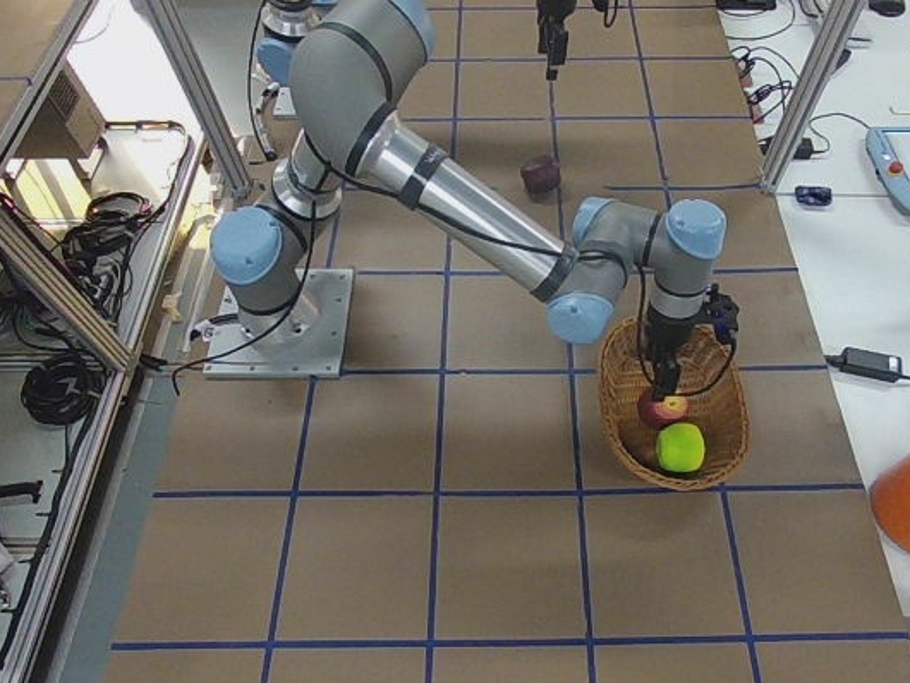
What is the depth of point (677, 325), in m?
0.910
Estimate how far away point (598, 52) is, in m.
1.697
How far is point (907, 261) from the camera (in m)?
1.405
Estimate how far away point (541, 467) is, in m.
1.088
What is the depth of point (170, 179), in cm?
236.3
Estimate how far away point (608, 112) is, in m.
1.558
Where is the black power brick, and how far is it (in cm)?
(852, 359), 126.4 cm
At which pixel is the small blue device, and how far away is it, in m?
(804, 194), 1.495 m
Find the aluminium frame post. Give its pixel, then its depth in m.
(835, 36), 1.101 m
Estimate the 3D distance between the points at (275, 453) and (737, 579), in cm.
79.3
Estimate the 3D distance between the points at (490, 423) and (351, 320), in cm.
35.4
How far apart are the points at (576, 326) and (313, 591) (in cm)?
58.5
